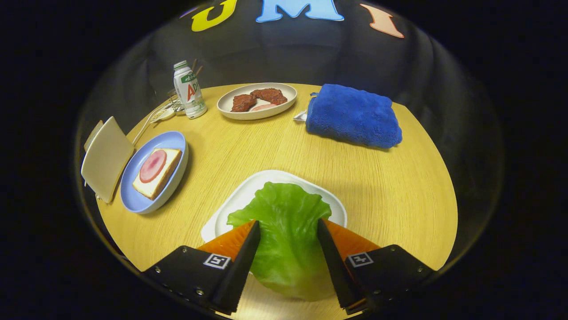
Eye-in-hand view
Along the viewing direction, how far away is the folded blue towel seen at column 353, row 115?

roughly 0.214 m

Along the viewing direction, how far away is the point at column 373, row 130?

roughly 0.208 m

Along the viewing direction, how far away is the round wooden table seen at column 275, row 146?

roughly 0.240 m

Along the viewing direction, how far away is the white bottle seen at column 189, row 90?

roughly 0.253 m

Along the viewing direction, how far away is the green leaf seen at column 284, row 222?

roughly 0.131 m

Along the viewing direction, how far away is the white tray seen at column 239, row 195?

roughly 0.170 m

